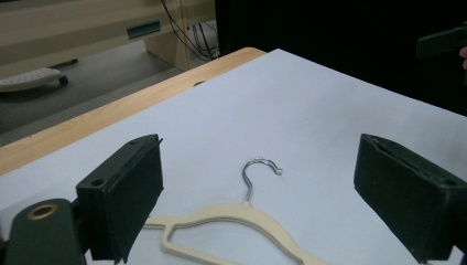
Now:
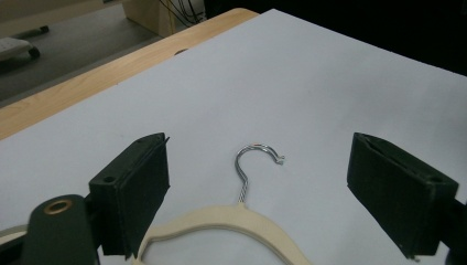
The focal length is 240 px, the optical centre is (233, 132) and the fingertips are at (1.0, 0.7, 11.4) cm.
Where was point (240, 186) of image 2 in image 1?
[246, 190]
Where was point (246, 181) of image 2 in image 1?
[250, 186]
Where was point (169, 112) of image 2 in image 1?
[187, 132]
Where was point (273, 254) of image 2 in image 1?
[272, 242]
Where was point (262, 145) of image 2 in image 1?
[264, 159]
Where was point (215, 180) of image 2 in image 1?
[225, 185]
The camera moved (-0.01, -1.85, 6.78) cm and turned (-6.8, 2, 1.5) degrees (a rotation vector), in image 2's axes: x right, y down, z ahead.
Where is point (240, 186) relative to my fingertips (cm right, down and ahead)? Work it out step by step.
In image 1: (246, 190)
Lens distortion: small
With the camera's turn undone = (246, 190) rotated by (6.8, -2, -1.5) degrees = (239, 160)
Shift in y = 160 - 186 = -26 px
Pixels from centre = 160 - 132 = 28 px
Depth = (focal length * move down - pixels from centre * move ahead) / shift = (240 * (-1.85) - 28 * 6.78) / (-26) = (-444 - 189.84) / (-26) = -633.84 / (-26) = 24.4 cm
Right of the camera = (x - centre x) * depth / focal length = (240 - 233) * 24.4 / 240 = 0.7 cm
Down from the camera = (y - centre y) * depth / focal length = (186 - 132) * 24.4 / 240 = 5.5 cm
Offset = (right, down, depth) - fingertips = (0.7, 5.5, 24.4) - (1.0, 0.7, 11.4) = (-0.3, 4.8, 13.0) cm
Between the fingers? no
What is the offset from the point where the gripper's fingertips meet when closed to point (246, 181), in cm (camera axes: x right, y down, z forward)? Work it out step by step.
In image 1: (250, 186)
Lens distortion: small
With the camera's turn undone = (250, 186) rotated by (6.8, -2, -1.5) degrees = (242, 156)
Shift in y = 156 - 181 = -25 px
Pixels from centre = 156 - 132 = 24 px
Depth = (focal length * move down - pixels from centre * move ahead) / shift = (240 * (-1.85) - 24 * 6.78) / (-25) = (-444 - 162.72) / (-25) = -606.72 / (-25) = 24.3 cm
Right of the camera = (x - centre x) * depth / focal length = (246 - 233) * 24.3 / 240 = 1.3 cm
Down from the camera = (y - centre y) * depth / focal length = (181 - 132) * 24.3 / 240 = 5.0 cm
Offset = (right, down, depth) - fingertips = (1.3, 5.0, 24.3) - (1.0, 0.7, 11.4) = (0.3, 4.3, 12.9) cm
Between the fingers? no
